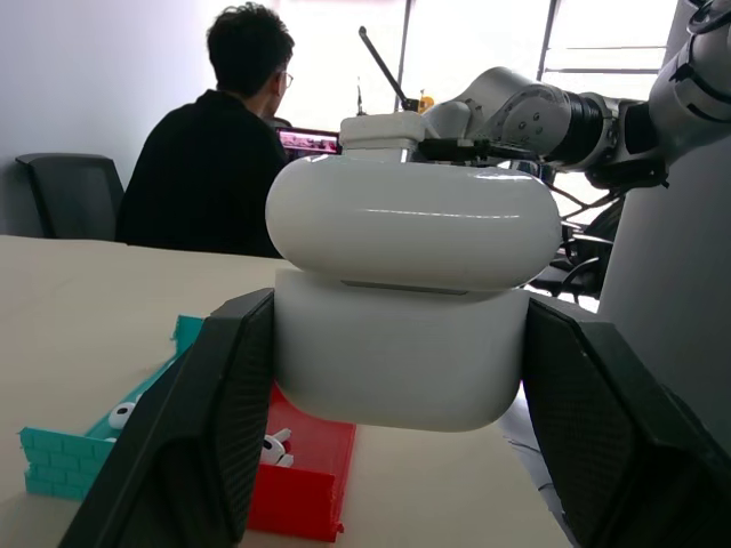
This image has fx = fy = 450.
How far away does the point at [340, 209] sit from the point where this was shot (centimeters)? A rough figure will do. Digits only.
8
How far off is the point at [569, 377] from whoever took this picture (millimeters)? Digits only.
74
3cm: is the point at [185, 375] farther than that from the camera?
Yes.
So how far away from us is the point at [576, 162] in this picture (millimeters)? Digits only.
372
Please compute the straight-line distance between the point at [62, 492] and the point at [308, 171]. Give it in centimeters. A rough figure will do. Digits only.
26
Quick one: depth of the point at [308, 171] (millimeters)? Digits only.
83
